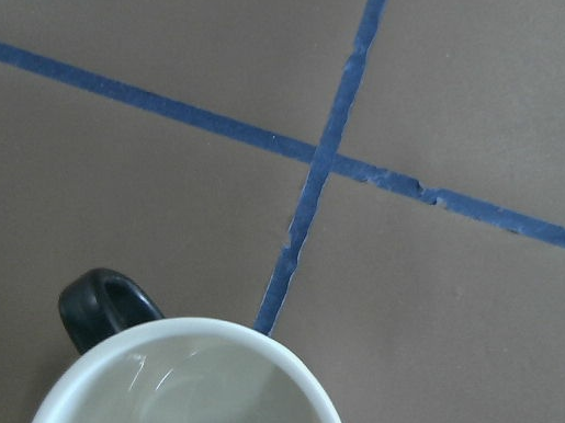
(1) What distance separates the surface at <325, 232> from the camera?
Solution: 9.6 inches
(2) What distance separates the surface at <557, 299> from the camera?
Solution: 9.1 inches
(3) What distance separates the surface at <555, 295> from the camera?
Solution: 9.1 inches
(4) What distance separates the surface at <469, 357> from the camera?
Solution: 9.0 inches
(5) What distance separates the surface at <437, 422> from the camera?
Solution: 8.8 inches
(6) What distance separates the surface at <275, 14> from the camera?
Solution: 10.6 inches
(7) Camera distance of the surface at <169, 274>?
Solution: 9.6 inches
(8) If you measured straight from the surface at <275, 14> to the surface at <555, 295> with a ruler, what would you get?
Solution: 7.8 inches
